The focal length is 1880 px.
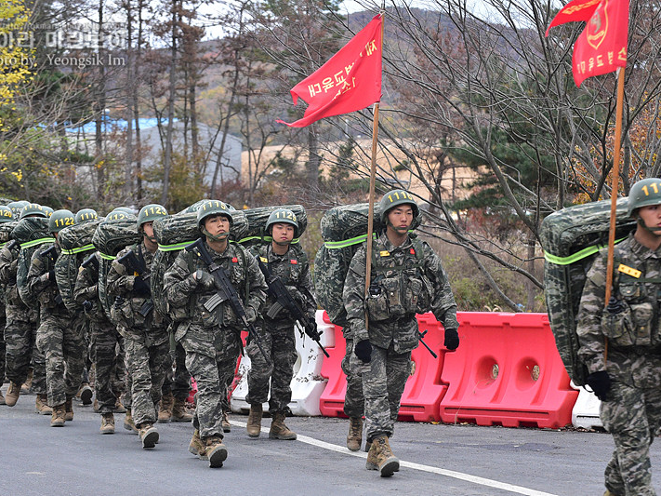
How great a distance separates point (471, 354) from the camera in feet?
69.5

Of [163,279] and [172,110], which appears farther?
[172,110]

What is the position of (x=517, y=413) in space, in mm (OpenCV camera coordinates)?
(1966, 1741, 19821)

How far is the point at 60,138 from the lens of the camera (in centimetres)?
5310

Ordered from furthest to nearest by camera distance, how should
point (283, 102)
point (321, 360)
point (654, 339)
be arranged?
point (283, 102) > point (321, 360) > point (654, 339)

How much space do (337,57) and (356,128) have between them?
787 centimetres

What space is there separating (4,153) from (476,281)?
1259 cm

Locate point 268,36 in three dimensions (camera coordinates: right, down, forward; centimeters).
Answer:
(-81, -276, 2460)

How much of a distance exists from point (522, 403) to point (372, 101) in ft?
15.1

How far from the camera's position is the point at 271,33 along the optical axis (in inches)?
958

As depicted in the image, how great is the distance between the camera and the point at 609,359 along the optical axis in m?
11.7

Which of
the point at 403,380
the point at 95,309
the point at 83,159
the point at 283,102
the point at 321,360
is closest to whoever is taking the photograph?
the point at 403,380

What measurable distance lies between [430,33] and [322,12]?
4.75 feet

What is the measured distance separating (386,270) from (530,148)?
12467 millimetres

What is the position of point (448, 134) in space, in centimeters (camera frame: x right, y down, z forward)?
(163, -156, 2598)

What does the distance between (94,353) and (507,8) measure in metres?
6.15

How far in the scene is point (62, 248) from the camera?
20.5 metres

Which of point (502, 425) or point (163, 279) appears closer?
point (163, 279)

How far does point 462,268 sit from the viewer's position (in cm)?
4815

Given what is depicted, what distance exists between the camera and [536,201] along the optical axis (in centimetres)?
2447

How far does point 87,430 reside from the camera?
65.2 ft

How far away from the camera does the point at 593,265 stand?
11.7 meters

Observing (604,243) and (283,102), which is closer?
(604,243)
